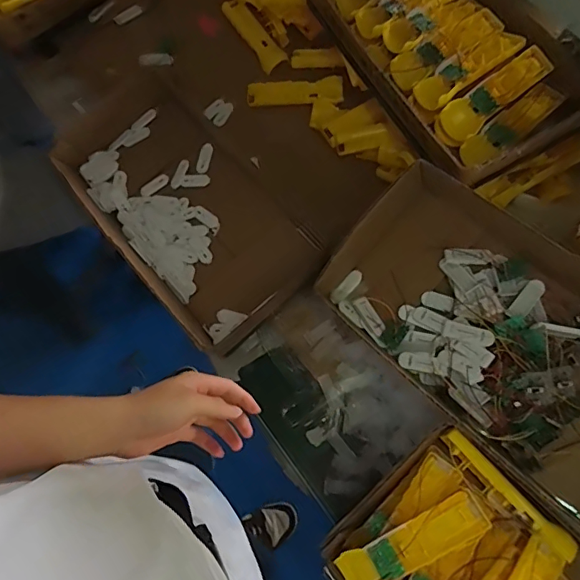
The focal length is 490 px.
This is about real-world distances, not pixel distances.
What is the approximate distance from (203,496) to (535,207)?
58.4 centimetres

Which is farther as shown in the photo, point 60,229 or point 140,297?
point 140,297

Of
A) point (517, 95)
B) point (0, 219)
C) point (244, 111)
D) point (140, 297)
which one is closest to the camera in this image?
point (517, 95)

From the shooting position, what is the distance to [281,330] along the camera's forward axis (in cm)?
70.7

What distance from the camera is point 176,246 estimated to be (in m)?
0.75

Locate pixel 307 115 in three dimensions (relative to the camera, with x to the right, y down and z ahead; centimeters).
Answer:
(3.0, -29.6, 82.2)

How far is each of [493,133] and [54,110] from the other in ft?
2.38

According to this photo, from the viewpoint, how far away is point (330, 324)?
68.8cm

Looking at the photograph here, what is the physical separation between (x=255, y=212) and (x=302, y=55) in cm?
33.0

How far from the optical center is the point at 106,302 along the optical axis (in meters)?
1.49

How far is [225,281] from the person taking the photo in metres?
0.72

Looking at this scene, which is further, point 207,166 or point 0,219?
point 0,219

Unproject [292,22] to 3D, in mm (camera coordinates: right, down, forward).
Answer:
(5, -471, 851)

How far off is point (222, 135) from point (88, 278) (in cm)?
86.6

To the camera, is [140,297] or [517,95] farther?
[140,297]

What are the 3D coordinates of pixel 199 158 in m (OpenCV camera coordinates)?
(-0.144, -0.211, 0.780)

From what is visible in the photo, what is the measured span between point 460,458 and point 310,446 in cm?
19.2

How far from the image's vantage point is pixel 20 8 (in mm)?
824

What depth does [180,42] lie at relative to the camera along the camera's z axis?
890mm

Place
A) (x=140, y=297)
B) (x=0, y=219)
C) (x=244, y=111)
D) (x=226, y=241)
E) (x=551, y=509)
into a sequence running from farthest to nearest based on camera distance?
(x=140, y=297) → (x=0, y=219) → (x=244, y=111) → (x=226, y=241) → (x=551, y=509)

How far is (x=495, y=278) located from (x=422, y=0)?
0.42m

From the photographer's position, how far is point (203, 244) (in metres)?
0.75

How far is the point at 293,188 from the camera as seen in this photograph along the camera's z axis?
76.9 cm
